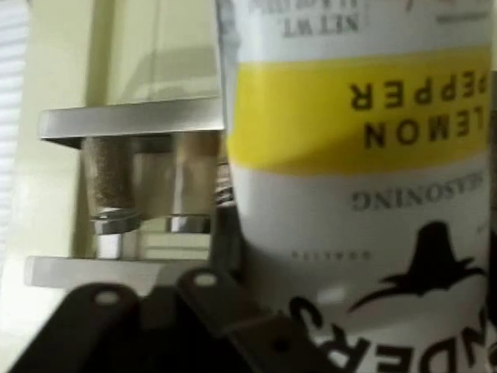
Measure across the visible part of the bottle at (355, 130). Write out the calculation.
True span ≈ 5.9 cm
Edges: (225, 134), (489, 127)
Span in pixels = √((489 - 225)² + (134 - 127)²) = 264 px
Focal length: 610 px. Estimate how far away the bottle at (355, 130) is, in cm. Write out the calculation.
Distance from the camera = focal length × true span / span in pixels = 610 × 5.9 / 264 = 13.6 cm
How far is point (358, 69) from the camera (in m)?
0.122
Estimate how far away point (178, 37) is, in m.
0.573
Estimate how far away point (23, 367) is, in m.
0.096
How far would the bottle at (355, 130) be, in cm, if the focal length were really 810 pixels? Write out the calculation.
Distance from the camera = focal length × true span / span in pixels = 810 × 5.9 / 264 = 18.1 cm
